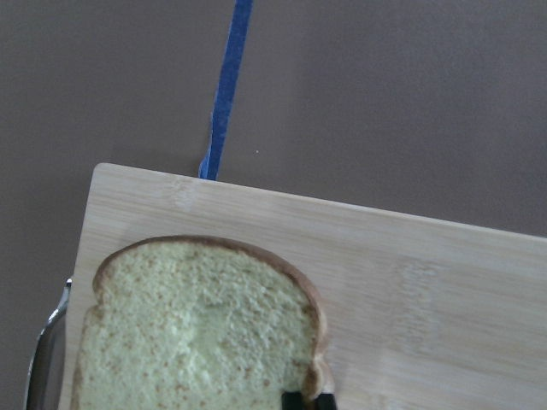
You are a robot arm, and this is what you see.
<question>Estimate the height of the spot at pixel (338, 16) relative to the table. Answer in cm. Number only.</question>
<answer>0.0</answer>
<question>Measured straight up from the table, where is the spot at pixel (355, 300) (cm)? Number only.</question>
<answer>1.6</answer>
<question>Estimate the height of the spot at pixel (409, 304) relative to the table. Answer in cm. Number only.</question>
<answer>1.5</answer>
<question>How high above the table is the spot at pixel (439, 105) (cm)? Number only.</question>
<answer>0.0</answer>
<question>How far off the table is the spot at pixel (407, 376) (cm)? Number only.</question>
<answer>1.5</answer>
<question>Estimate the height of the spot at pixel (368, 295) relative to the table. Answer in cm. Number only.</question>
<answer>1.5</answer>
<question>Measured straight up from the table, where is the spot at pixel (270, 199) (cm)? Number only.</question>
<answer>1.5</answer>
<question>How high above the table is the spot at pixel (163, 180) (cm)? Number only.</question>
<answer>1.5</answer>
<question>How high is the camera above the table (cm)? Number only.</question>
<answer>18.8</answer>
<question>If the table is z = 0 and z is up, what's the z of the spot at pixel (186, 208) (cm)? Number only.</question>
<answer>1.6</answer>
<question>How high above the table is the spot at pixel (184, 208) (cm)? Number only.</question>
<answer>1.6</answer>
